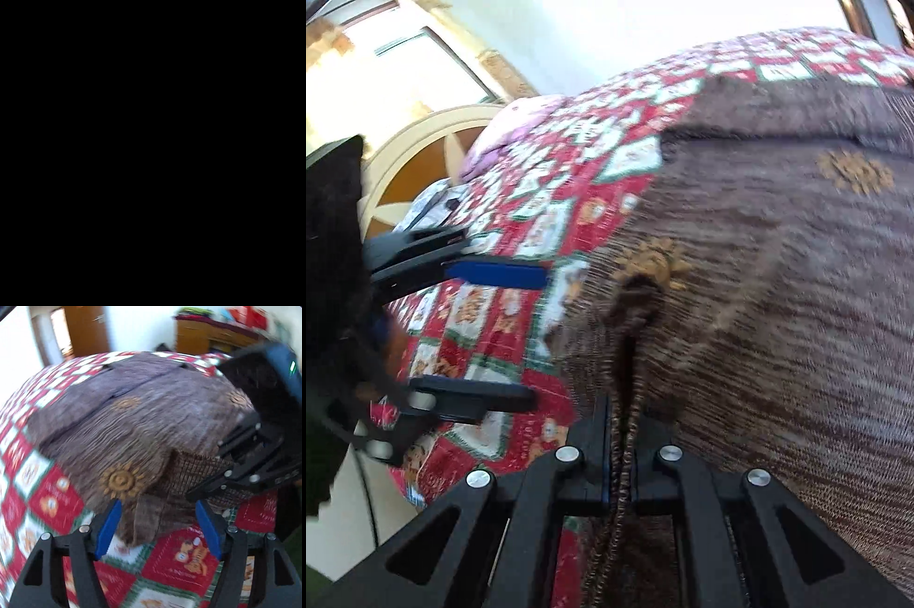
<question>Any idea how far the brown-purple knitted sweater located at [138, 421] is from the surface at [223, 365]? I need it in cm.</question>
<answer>16.5 centimetres</answer>
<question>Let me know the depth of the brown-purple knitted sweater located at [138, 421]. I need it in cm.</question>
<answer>22.4 centimetres</answer>
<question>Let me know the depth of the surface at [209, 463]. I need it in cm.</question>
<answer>12.3 centimetres</answer>
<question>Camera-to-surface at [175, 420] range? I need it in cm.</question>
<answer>22.2 centimetres</answer>
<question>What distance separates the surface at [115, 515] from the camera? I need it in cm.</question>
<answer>9.7 centimetres</answer>
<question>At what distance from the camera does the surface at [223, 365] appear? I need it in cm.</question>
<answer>7.5 centimetres</answer>
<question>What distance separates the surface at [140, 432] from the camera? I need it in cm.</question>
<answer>21.1 centimetres</answer>
